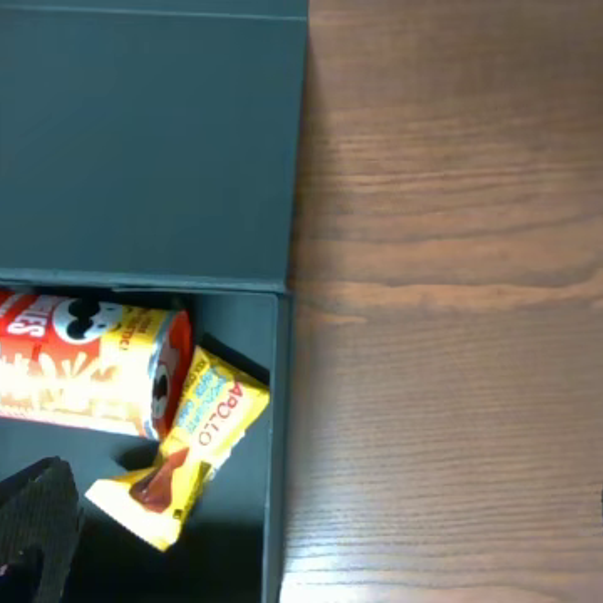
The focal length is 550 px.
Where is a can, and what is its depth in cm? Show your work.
Position in the image: (59, 360)
Opposite edges: (58, 424), (76, 298)
Apparent span = sqrt((76 - 58)**2 + (424 - 298)**2) = 127 px
Physical span ~ 6.3 cm
Depth = focal length * physical span / apparent span = 550 * 6.3 / 127 = 27.3 cm
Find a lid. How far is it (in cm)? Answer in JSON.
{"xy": [96, 173], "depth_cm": 27.4}
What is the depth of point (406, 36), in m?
0.331
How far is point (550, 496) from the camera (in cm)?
33.2
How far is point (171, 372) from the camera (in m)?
0.288
